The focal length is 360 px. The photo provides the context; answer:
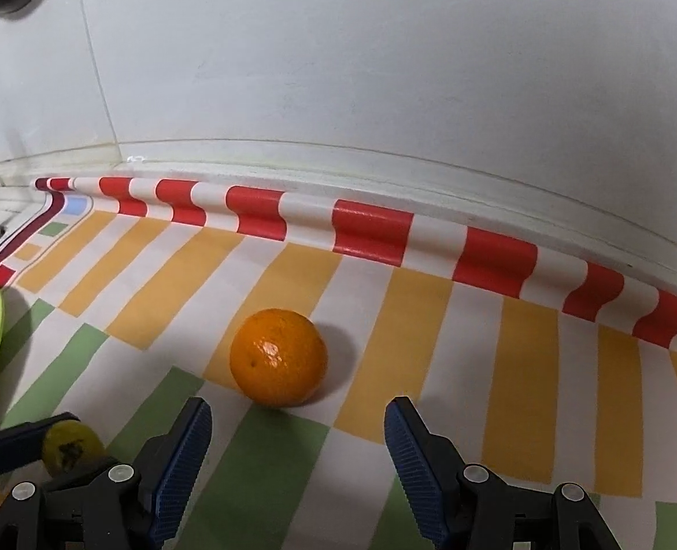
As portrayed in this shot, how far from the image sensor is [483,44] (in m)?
0.139

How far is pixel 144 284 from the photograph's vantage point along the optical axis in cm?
20.6

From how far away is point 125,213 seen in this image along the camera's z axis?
273mm

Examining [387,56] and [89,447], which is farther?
[387,56]

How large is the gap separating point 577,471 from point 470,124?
178 millimetres

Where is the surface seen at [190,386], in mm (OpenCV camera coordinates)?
(-69, 52, 152)

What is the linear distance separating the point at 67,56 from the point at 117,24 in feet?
0.249

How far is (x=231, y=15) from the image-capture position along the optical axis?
16.2cm

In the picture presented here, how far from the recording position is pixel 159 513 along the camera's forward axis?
2.28 inches

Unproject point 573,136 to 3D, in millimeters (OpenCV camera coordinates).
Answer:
(126, -75, 150)

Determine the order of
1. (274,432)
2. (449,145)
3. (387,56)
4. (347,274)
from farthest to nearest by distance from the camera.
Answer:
(347,274)
(449,145)
(387,56)
(274,432)

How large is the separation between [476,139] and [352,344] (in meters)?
0.128

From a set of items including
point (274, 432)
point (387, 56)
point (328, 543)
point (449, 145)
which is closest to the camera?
point (328, 543)

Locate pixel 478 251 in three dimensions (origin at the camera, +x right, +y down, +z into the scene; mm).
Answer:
(77, -14, 185)

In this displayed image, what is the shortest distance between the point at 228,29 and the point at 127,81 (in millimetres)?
102

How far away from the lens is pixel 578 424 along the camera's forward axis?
0.135 m

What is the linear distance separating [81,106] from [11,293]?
0.580 feet

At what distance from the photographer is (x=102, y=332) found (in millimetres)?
174

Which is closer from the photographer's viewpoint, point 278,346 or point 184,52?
point 278,346

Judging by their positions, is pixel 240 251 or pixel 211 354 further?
pixel 240 251

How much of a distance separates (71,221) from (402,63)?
0.320 metres

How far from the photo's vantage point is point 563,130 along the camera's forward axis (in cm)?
15.0

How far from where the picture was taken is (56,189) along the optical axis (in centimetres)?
27.7
